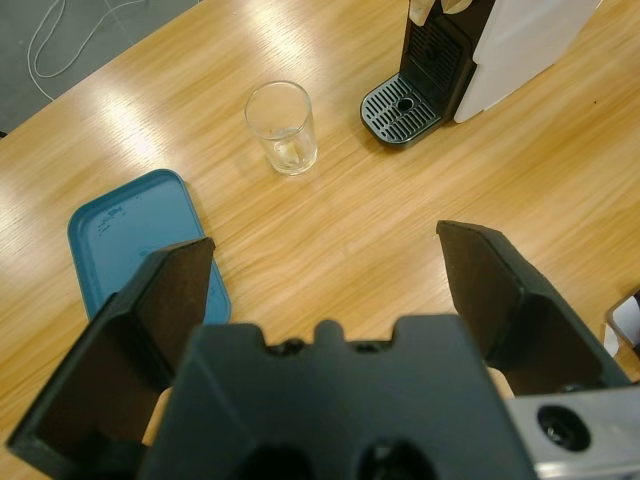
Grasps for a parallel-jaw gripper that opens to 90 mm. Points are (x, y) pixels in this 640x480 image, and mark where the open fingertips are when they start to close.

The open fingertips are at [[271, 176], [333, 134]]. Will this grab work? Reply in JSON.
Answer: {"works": false, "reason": "slips"}

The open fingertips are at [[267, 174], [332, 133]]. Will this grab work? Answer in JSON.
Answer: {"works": false, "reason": "slips"}

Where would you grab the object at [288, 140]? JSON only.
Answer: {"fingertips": [[246, 137], [319, 109]]}

